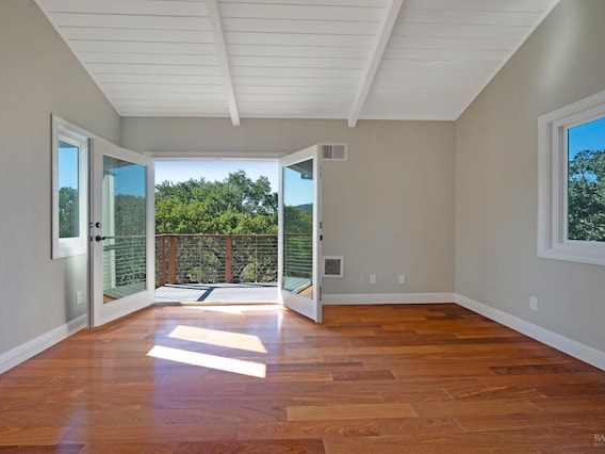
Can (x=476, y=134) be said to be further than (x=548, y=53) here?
Yes

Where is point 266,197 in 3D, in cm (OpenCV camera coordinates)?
(-88, -71, 829)

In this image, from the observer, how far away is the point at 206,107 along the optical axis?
3.98 m

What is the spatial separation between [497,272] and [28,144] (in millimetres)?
4432

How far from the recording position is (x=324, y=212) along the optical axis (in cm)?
424

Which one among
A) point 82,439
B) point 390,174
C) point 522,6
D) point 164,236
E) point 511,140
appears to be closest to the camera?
point 82,439

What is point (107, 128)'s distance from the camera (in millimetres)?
3764

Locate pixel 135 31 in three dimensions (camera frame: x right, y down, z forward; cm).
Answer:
(-145, -170, 292)

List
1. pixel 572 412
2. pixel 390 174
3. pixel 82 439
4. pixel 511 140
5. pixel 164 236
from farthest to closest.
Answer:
pixel 164 236, pixel 390 174, pixel 511 140, pixel 572 412, pixel 82 439

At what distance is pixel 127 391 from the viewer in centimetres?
203

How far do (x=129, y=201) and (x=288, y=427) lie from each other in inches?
121

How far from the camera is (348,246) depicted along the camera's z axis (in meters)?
4.28

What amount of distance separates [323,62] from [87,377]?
3.28 meters

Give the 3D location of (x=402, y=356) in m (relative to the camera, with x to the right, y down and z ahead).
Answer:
(0.76, 0.99, 2.63)

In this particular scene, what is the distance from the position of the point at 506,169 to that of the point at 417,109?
4.17 feet

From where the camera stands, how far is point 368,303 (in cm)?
428

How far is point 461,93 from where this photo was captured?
3936 mm

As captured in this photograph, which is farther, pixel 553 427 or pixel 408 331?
pixel 408 331

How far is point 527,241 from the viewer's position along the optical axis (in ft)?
10.6

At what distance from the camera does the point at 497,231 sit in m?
3.63

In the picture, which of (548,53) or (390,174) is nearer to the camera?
(548,53)

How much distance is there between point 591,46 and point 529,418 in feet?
8.58

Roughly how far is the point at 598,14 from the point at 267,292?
4428 millimetres
